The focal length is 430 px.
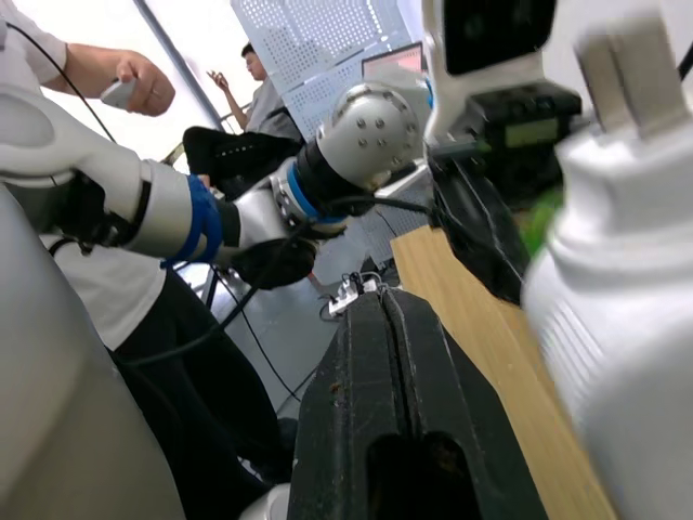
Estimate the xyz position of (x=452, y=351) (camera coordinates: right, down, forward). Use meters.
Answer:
(0.019, 0.017, 0.076)

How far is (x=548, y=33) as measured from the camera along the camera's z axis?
16.5 centimetres

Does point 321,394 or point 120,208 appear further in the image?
point 120,208

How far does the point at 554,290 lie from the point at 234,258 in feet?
0.94

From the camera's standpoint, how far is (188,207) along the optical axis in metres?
0.31

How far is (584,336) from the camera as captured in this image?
89 mm

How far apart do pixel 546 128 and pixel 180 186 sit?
252 mm

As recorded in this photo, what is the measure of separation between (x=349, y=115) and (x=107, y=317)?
0.60 m

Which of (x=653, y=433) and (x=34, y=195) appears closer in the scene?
(x=653, y=433)

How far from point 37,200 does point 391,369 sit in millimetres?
272

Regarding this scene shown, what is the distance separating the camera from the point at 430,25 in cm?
17.0

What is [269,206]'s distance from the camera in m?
0.34

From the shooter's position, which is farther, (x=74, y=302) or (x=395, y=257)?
(x=395, y=257)

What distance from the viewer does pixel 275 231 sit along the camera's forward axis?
0.34 m

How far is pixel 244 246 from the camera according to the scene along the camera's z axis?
0.34 metres

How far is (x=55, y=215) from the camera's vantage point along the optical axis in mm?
271

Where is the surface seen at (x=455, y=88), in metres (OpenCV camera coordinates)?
(0.046, -0.072, 0.179)

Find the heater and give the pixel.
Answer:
(627,303)
